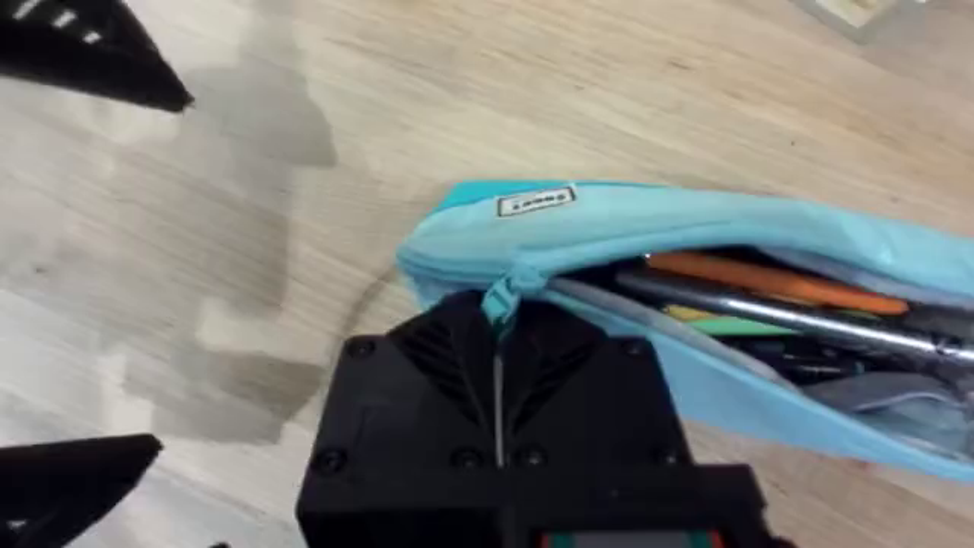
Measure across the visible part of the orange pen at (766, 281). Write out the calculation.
Real size ≈ 10.5 cm
Opposite edges: (647, 258), (907, 310)
Size in pixels = √((907 - 647)² + (310 - 258)²) = 265 px
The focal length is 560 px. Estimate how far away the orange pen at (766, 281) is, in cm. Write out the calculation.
Depth = focal length × real size / size in pixels = 560 × 10.5 / 265 = 22.2 cm
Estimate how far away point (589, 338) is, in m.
0.166
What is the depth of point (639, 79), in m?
0.274
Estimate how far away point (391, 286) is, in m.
0.275
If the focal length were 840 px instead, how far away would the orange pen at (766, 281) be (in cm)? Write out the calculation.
Depth = focal length × real size / size in pixels = 840 × 10.5 / 265 = 33.3 cm
